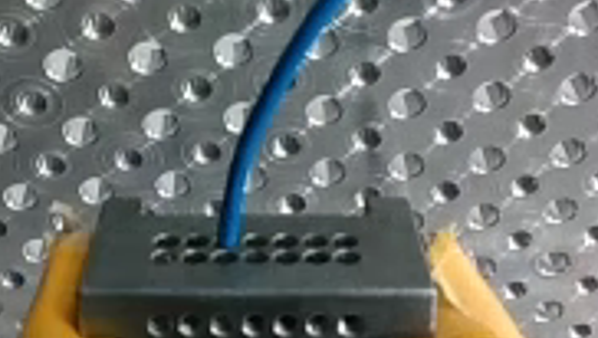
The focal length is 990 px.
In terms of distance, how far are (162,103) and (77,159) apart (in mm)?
28

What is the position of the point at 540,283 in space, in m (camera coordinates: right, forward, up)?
(0.068, 0.285, -0.032)

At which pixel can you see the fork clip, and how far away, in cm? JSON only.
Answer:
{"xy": [261, 283], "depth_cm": 11.5}

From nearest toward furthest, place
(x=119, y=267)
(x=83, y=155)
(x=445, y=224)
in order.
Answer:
(x=119, y=267) → (x=83, y=155) → (x=445, y=224)

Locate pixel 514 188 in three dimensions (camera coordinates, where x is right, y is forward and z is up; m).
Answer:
(0.056, 0.263, -0.005)

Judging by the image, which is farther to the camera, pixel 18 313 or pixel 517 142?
pixel 18 313

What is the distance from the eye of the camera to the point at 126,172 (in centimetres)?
25.1

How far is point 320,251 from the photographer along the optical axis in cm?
12.2

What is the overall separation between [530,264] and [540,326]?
1.08 inches

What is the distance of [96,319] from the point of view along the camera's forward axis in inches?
4.53

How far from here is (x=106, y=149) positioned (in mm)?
245

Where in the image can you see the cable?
(310, 21)

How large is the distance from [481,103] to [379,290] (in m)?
0.137

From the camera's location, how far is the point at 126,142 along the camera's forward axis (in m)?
0.244

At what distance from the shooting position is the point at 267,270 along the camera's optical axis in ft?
0.386

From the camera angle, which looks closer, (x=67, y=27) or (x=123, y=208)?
(x=123, y=208)

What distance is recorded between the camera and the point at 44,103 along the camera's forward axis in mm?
235

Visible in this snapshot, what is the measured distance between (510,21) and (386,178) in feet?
0.173

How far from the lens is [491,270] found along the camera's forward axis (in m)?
0.283
